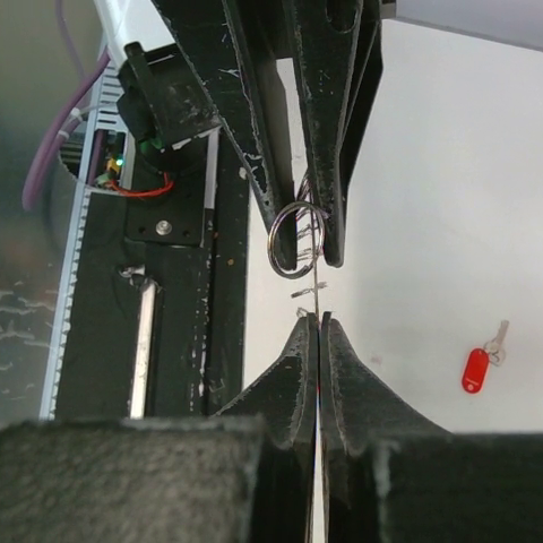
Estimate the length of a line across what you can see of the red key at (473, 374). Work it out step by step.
Actual span ≈ 4.8 cm
Edges: (468, 392), (482, 350)
Apparent span = sqrt((482 - 468)^2 + (392 - 350)^2) = 44 px
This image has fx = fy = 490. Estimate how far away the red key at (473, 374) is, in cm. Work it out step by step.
Distance = focal length * actual span / apparent span = 490 * 4.8 / 44 = 53.5 cm
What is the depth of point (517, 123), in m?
0.64
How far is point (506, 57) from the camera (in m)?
0.68
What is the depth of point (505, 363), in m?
0.52
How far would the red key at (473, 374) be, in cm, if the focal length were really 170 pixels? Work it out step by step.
Distance = focal length * actual span / apparent span = 170 * 4.8 / 44 = 18.5 cm
